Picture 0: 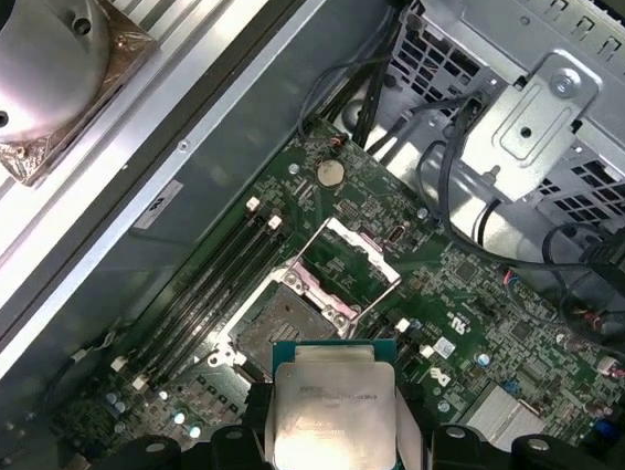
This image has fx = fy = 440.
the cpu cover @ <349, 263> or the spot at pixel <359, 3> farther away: cpu cover @ <349, 263>
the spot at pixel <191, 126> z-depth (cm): 18.0
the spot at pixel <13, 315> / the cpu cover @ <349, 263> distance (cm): 21.0
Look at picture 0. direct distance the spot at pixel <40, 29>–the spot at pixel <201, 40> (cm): 11.9
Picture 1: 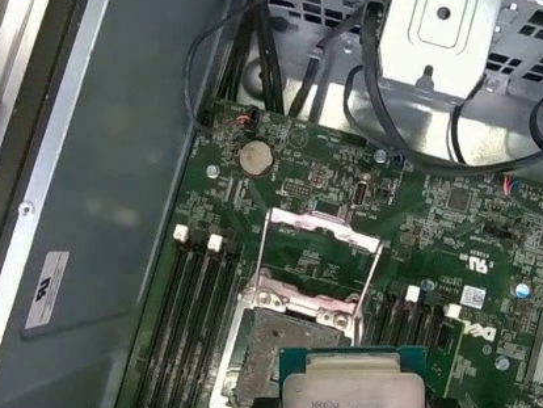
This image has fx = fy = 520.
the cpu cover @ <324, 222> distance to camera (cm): 30.4
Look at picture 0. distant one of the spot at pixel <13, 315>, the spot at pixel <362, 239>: spot at pixel <362, 239>
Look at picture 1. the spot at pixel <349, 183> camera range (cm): 30.8
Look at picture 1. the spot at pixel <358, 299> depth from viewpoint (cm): 29.8
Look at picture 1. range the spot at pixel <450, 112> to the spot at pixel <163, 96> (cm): 17.3
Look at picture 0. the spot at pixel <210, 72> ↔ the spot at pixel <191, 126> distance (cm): 2.4
